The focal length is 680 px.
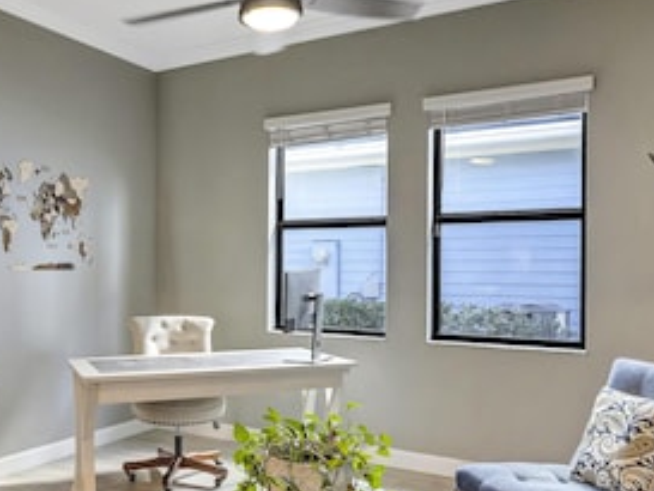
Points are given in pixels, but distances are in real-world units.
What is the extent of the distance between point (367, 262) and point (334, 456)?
2504 millimetres

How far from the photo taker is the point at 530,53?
13.1 feet

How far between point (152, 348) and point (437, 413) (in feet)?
5.74

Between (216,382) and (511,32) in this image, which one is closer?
(216,382)

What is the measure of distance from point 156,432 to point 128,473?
1.10 meters

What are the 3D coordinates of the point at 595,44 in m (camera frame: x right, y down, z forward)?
(1.37, -1.04, 3.86)

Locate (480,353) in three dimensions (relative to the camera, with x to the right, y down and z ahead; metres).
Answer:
(0.84, 0.63, 4.00)

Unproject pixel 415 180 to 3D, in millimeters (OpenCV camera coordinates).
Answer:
(500, -379, 4225)

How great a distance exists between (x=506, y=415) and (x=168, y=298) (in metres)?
2.52

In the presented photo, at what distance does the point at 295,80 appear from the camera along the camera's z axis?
182 inches

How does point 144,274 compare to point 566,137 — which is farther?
point 144,274

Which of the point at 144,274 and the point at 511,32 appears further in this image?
the point at 144,274

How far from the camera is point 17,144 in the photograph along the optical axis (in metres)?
3.90

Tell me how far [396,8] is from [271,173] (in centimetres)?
201

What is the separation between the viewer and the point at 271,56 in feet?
15.5

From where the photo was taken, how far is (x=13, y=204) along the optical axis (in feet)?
12.6

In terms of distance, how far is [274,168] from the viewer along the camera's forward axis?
4716mm

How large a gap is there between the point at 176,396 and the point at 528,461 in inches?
78.5

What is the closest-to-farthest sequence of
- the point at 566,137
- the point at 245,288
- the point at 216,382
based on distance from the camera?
1. the point at 216,382
2. the point at 566,137
3. the point at 245,288

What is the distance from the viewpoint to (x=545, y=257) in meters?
3.98

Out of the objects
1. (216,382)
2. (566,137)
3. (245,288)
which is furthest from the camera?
(245,288)

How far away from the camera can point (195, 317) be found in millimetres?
4445

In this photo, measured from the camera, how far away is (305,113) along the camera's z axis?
4527 millimetres
